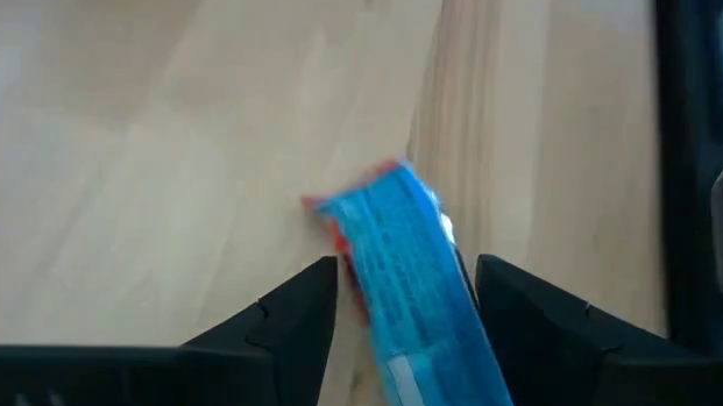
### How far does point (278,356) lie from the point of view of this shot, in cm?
6.3 cm

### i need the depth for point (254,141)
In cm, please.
13.8 cm

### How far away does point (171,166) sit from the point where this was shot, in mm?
132 mm

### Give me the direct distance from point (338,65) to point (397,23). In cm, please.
3.6 cm

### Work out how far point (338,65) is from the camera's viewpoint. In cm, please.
15.5 cm

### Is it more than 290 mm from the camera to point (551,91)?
No

